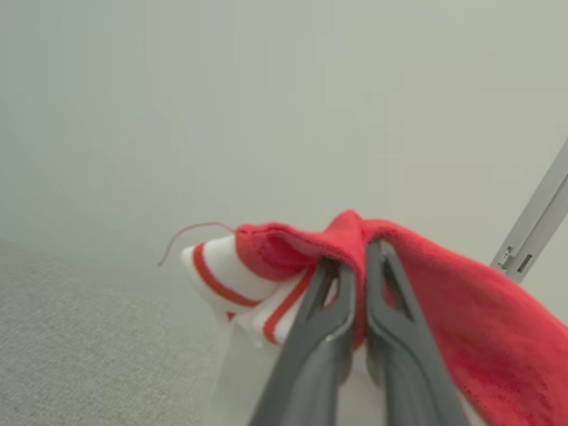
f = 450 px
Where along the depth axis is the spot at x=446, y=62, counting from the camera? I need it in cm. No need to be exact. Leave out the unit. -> 59
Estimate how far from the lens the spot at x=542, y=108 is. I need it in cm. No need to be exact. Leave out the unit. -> 59
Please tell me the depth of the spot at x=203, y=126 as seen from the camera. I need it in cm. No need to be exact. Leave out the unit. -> 67
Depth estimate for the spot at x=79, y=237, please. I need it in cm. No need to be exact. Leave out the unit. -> 75
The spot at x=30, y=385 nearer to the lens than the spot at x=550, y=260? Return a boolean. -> True
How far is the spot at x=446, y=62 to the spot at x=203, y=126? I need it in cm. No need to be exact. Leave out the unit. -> 35
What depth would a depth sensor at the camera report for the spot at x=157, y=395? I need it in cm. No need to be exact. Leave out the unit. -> 32
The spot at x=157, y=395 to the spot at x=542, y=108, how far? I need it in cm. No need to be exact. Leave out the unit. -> 59
